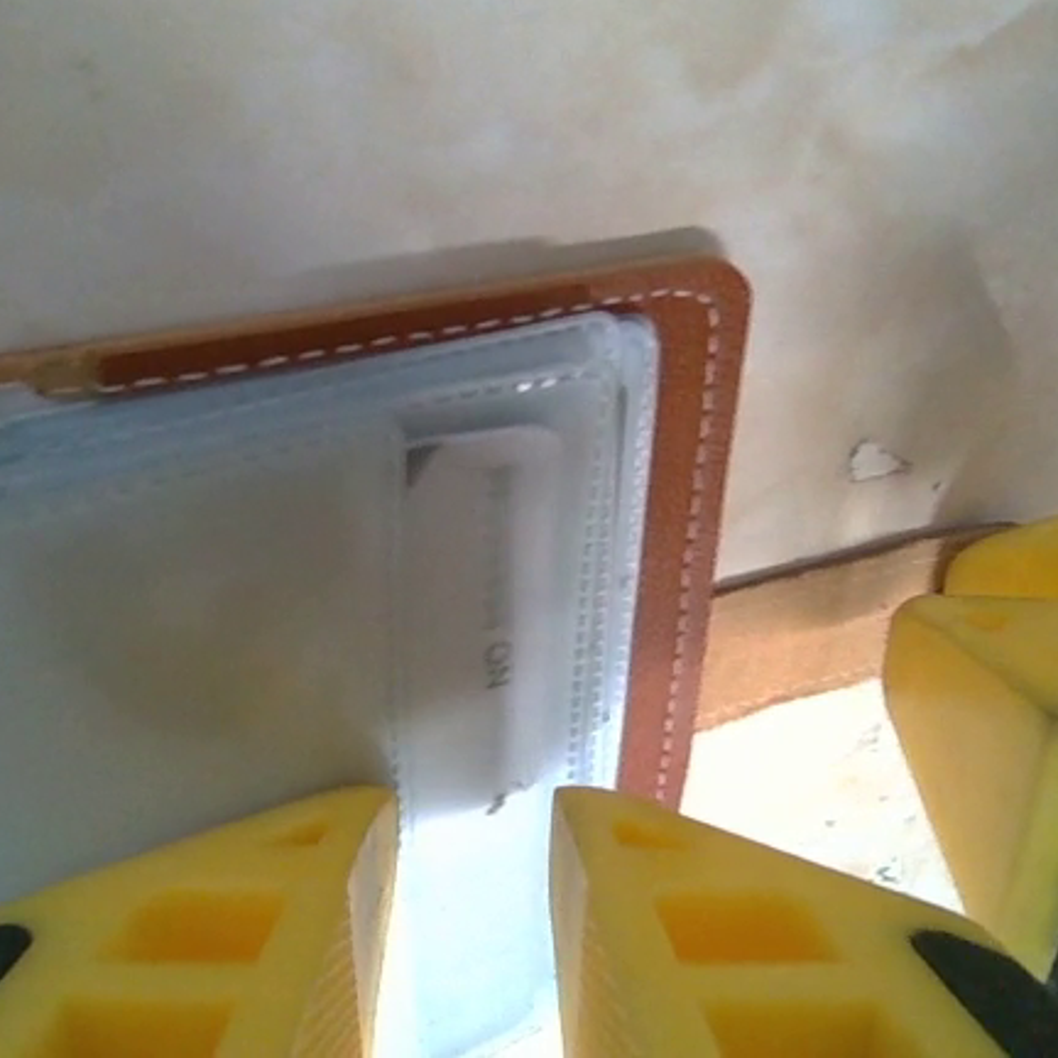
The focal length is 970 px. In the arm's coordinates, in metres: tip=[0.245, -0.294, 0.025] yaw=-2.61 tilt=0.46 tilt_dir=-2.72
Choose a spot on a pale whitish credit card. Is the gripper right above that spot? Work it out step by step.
Pale whitish credit card: pixel (486, 618)
Where the gripper would land: (445, 795)
Gap right in the image: about 0.004 m
Gap up in the image: about 0.021 m
Image right, in the arm's axes = (cos(yaw), sin(yaw)) = (cos(-2.61), sin(-2.61)) = (-0.862, -0.507)
Image up, in the arm's axes = (-sin(yaw), cos(yaw)) = (0.507, -0.862)
Move = gap right * image right + gap up * image up = 0.004 * (-0.862, -0.507) + 0.021 * (0.507, -0.862) = (0.007, -0.020) m
Goal = tip + move = (0.245, -0.294) + (0.007, -0.020) = (0.252, -0.314) m
Distance to move = sqrt(0.007^2 + (-0.020)^2) = 0.021 m
Lined up (within 0.02 m)? 0.021 >= 0.02, so no
